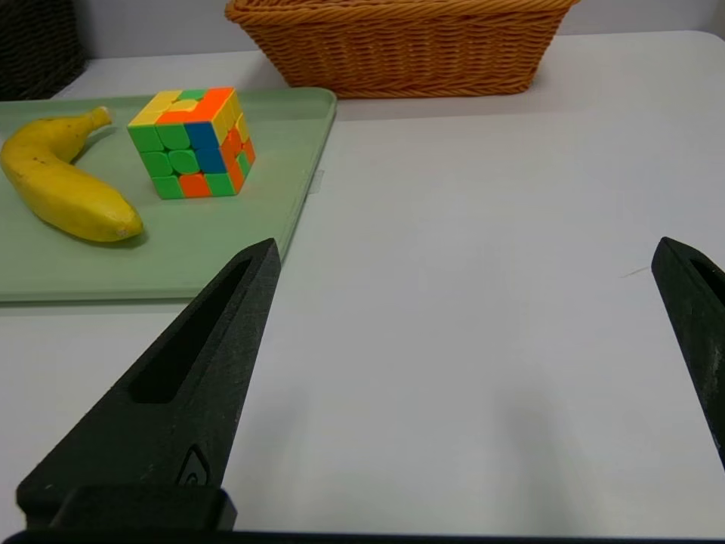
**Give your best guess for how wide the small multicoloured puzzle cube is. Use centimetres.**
~7.4cm

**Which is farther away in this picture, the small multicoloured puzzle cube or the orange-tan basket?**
the orange-tan basket

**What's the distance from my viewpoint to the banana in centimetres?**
~28.9cm

